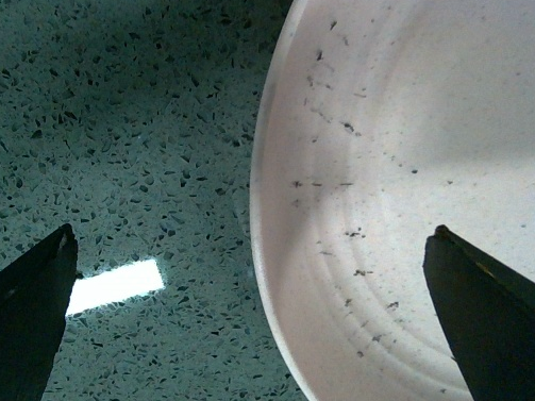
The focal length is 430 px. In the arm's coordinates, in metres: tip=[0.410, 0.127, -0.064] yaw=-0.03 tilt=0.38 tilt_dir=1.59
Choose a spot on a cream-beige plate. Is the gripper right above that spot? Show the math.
Cream-beige plate: pixel (405, 121)
Where the gripper would land: (249, 241)
Error right in the image ≈ 0.045 m
Error up in the image ≈ 0.028 m
Image right, in the arm's axes = (cos(yaw), sin(yaw)) = (cos(-0.03), sin(-0.03)) = (1.000, -0.030)
Image up, in the arm's axes = (-sin(yaw), cos(yaw)) = (0.030, 1.000)
Move = error right × image right + error up × image up = 0.045 × (1.000, -0.030) + 0.028 × (0.030, 1.000) = (0.046, 0.027) m
Goal = tip + move = (0.410, 0.127) + (0.046, 0.027) = (0.456, 0.154) m
Distance to move = √(0.046² + 0.027²) = 0.053 m
Lined up (within 0.02 m)? 0.053 ≥ 0.02, so no
